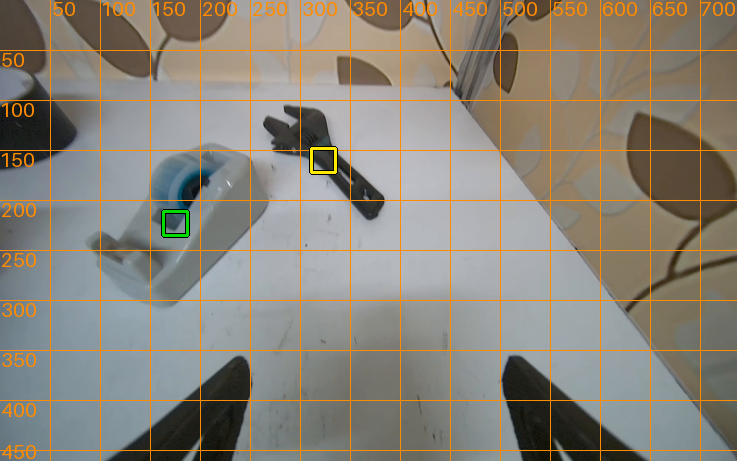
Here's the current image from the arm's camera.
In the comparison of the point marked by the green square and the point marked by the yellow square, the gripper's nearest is the point marked by the green square.
